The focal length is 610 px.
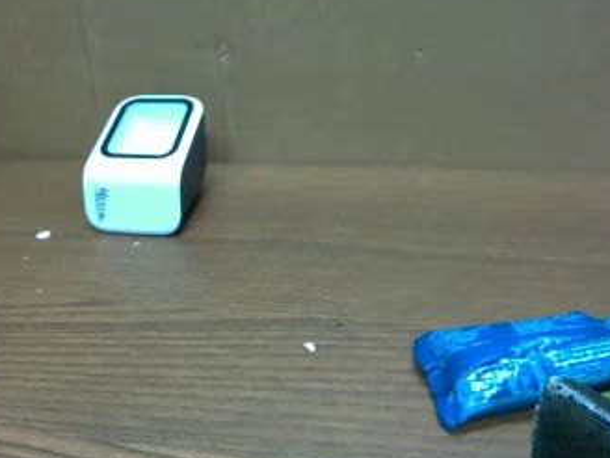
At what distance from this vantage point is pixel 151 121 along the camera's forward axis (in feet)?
1.77

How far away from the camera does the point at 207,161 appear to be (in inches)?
23.34

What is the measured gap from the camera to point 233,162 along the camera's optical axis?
0.65 m

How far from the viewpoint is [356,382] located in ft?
1.19

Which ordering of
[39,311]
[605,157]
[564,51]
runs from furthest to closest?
[605,157]
[564,51]
[39,311]

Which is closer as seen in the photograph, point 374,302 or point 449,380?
point 449,380

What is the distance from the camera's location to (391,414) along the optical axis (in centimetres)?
34.2

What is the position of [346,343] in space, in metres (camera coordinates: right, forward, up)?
(0.025, 0.393, -0.072)

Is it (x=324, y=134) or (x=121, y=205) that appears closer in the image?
(x=121, y=205)

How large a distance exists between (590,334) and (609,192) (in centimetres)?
26.2

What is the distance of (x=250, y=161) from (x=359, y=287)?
0.846 feet

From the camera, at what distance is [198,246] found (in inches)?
19.64

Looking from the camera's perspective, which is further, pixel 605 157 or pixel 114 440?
pixel 605 157

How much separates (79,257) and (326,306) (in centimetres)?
21.2

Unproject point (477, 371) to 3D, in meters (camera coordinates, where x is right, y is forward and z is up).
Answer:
(0.090, 0.337, -0.075)

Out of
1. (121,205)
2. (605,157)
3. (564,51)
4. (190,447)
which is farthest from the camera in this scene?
(605,157)

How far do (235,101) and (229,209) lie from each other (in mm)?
134

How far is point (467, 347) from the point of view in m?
0.35

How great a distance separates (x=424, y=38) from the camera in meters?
0.57

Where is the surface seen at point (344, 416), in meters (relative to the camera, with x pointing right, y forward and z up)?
(0.020, 0.340, -0.101)

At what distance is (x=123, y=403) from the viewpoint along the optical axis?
1.138 feet

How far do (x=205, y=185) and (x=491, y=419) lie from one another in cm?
36.0

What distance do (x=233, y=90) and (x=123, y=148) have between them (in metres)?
0.15
